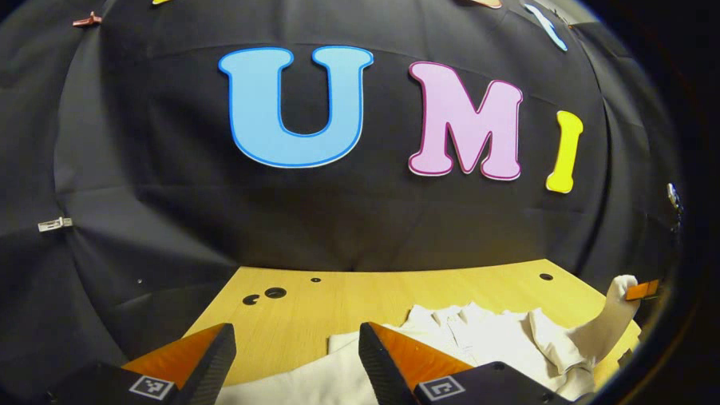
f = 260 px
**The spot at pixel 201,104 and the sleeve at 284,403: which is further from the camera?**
spot at pixel 201,104

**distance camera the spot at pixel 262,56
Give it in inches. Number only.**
17.7

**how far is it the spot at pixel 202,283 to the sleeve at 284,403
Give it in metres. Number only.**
0.514

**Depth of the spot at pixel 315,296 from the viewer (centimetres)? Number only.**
57.0

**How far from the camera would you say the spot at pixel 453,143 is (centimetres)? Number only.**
56.9

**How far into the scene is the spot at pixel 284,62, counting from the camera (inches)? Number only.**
18.2

